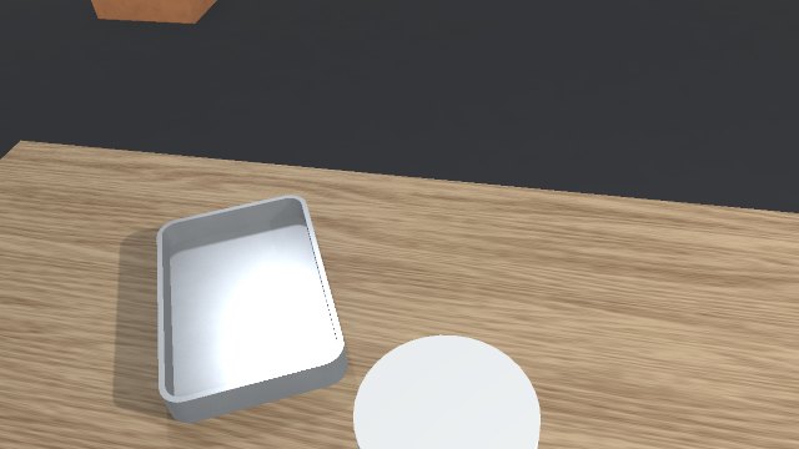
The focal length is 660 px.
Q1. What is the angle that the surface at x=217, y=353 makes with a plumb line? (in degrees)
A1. 90

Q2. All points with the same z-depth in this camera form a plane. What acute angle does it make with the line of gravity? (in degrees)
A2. 43

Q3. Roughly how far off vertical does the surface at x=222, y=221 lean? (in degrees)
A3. 0

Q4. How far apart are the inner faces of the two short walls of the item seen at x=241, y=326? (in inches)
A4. 4

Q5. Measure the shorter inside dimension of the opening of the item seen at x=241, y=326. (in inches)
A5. 3

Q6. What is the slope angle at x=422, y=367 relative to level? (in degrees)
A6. 0

